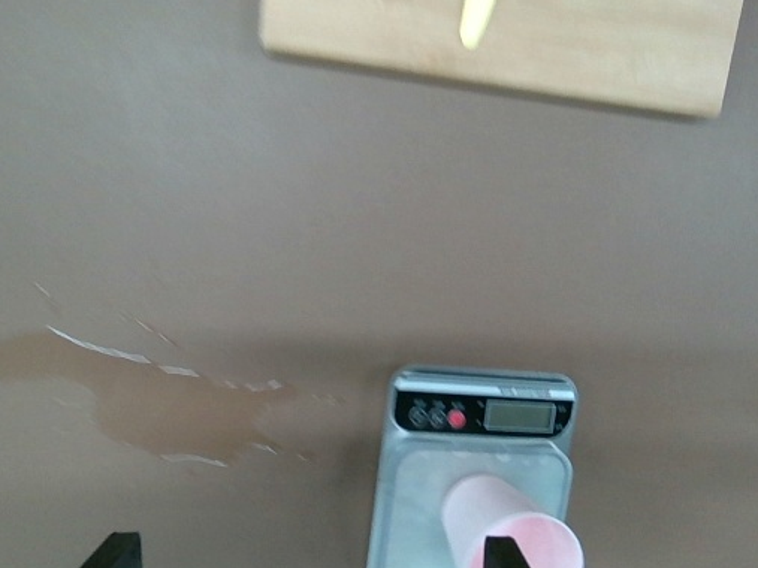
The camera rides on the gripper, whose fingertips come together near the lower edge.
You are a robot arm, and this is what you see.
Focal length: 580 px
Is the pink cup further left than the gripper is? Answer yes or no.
No.
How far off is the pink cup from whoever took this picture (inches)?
Roughly 14.8 in.
